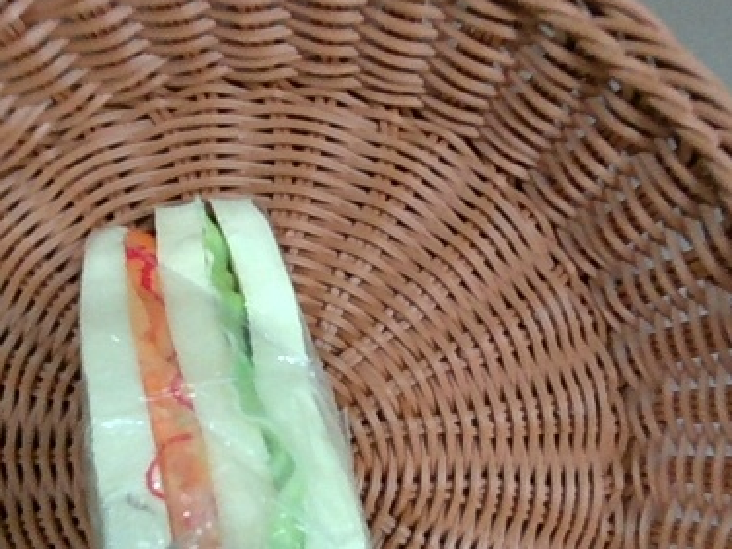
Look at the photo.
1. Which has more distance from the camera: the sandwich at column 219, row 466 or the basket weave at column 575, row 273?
The basket weave
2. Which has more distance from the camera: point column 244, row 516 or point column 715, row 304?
Point column 715, row 304
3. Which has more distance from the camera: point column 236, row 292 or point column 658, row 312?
Point column 658, row 312
